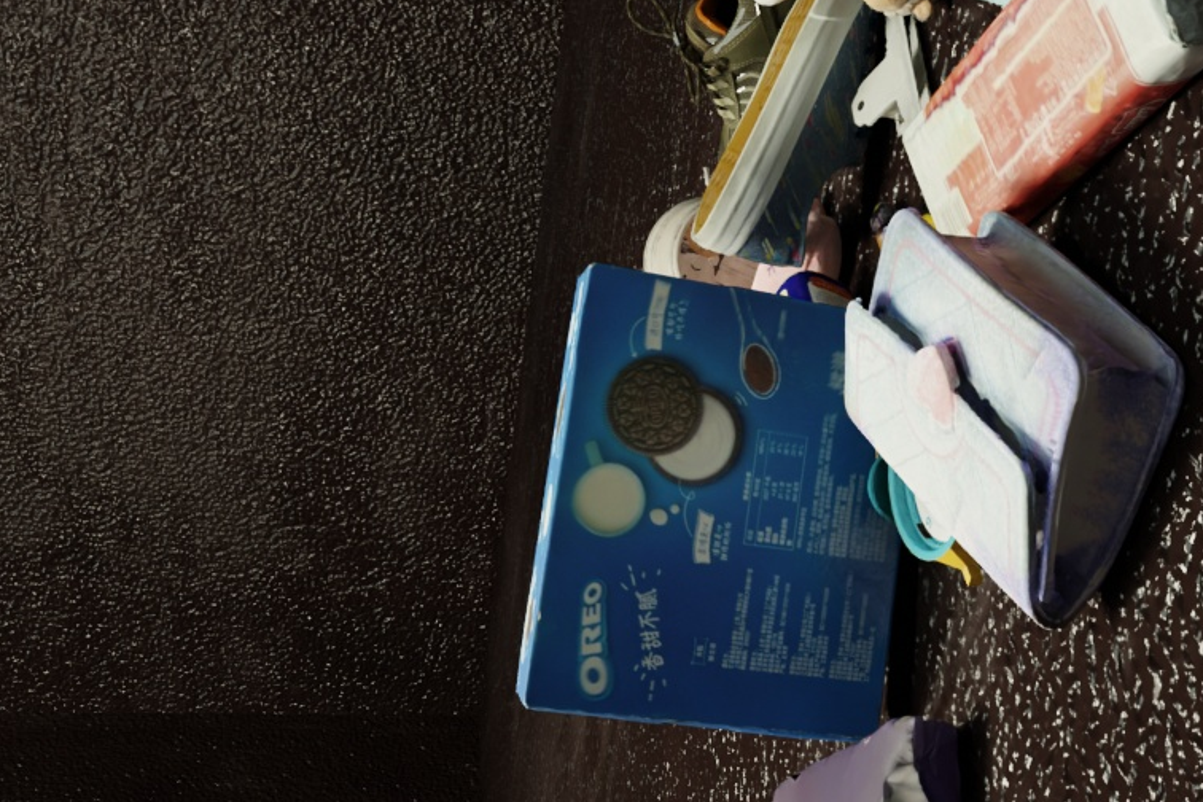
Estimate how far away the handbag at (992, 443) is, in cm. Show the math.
Edge pixels: (845, 307), (1122, 544)
Actual span ≈ 15.5 cm
Apparent span = √((1122 − 845)² + (544 − 307)²) = 365 px
Focal length ≈ 1460 px
Distance from the camera = focal length × actual span ÷ apparent span = 1460 × 15.5 ÷ 365 = 62.0 cm
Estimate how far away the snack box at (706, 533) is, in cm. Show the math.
Edge pixels: (754, 290), (691, 727)
Actual span ≈ 24.2 cm
Apparent span = √((754 − 691)² + (727 − 290)²) = 442 px
Distance from the camera = focal length × actual span ÷ apparent span = 1460 × 24.2 ÷ 442 = 79.9 cm
